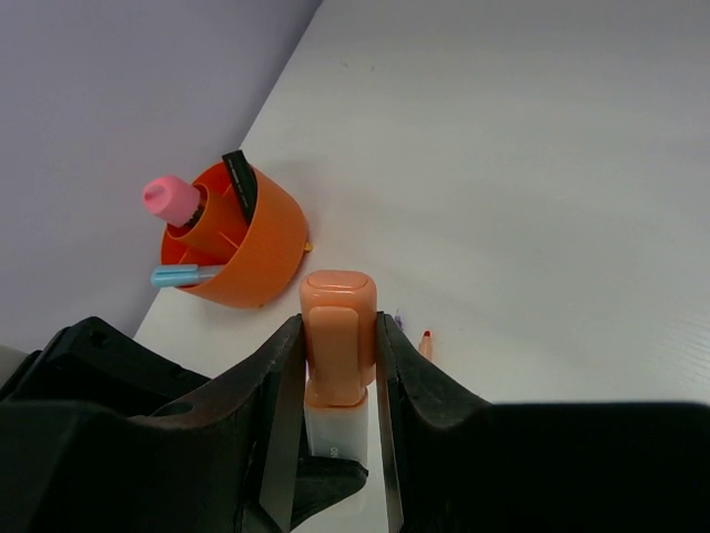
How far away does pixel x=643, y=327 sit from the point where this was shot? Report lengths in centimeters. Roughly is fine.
The camera is 29 cm from pixel x=643, y=327.

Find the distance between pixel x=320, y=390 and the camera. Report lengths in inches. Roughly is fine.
Its depth is about 6 in.

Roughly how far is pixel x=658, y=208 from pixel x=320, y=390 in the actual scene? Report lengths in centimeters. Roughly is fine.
The distance is about 29 cm.

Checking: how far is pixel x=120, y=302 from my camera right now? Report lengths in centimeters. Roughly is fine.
62 cm from the camera.

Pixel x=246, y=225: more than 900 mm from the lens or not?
Nope.

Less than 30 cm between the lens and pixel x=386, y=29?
Nope.

